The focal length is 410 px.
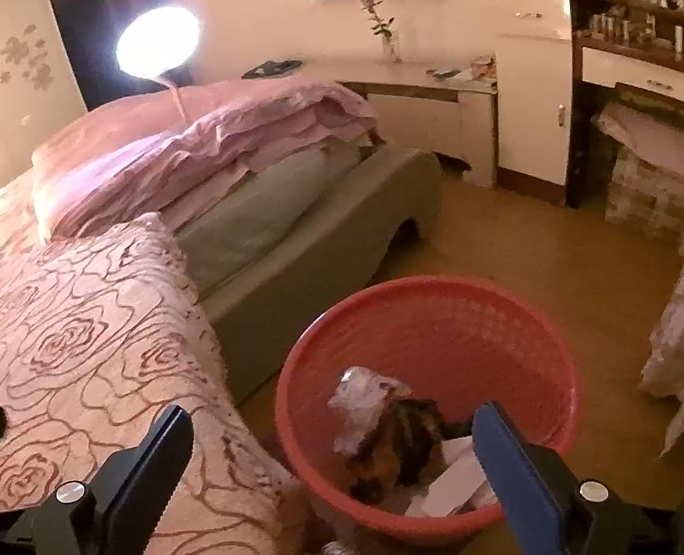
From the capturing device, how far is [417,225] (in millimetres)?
1217

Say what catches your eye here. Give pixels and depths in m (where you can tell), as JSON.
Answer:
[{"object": "dresser", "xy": [536, 107], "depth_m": 1.181}, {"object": "red mesh basket", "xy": [430, 346]}, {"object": "white carton", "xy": [453, 488], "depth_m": 0.266}, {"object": "bright lamp", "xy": [158, 41], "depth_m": 0.827}]

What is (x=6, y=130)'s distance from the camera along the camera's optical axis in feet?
7.888

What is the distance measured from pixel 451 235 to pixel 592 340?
581 millimetres

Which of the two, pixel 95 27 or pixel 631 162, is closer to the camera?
pixel 631 162

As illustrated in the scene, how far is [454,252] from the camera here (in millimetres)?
1224

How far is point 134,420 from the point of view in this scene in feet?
0.677

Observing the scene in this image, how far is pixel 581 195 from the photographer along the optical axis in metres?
1.347

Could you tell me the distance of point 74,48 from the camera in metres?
2.561

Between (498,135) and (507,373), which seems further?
(498,135)

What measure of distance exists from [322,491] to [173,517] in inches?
3.34

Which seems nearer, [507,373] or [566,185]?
[507,373]

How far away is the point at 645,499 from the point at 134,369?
84.3cm

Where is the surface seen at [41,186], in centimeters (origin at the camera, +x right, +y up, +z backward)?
(-77.1, 25.1, -82.8)

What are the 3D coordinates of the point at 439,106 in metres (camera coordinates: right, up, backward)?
(0.372, 0.658, -1.444)

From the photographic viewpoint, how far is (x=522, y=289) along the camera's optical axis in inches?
41.34

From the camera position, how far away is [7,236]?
953 mm

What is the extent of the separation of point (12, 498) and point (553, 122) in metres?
1.511
